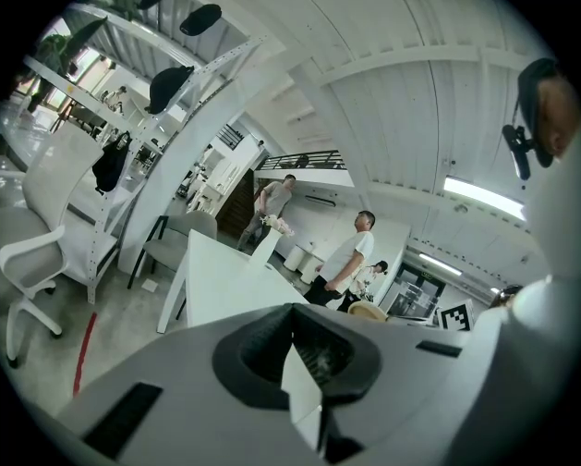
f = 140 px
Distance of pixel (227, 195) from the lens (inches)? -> 111 inches
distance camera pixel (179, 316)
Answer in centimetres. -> 81 centimetres
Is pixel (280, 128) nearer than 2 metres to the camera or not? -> nope
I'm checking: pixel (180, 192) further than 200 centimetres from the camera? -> yep
